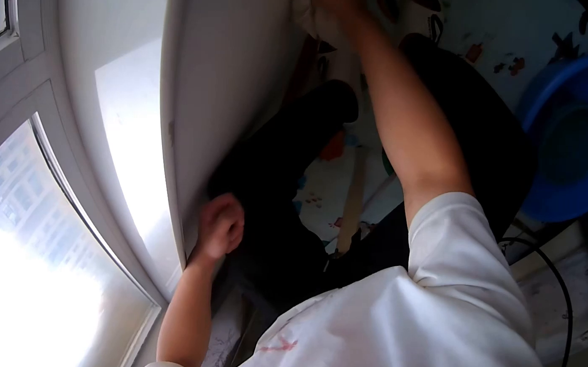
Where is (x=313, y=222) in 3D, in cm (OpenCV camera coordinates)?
(8.5, 17.5, 115.3)

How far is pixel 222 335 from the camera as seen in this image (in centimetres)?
96.6

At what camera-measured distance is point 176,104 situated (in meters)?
0.14

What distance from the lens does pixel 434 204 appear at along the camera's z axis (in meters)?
0.21

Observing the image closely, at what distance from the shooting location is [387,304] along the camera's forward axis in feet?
0.63

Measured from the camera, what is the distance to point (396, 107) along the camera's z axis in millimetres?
259

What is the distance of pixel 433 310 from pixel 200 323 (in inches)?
13.13

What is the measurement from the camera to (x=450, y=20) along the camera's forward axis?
473 millimetres

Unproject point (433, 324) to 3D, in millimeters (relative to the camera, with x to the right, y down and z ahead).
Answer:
(99, 103, 146)

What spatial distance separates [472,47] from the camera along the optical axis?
486 millimetres

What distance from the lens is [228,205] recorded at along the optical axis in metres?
0.34

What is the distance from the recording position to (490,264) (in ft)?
0.51

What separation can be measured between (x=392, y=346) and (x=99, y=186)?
363mm

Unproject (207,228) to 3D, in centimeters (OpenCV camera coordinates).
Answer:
(-11.7, 6.2, 33.5)

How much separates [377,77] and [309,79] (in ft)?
1.62
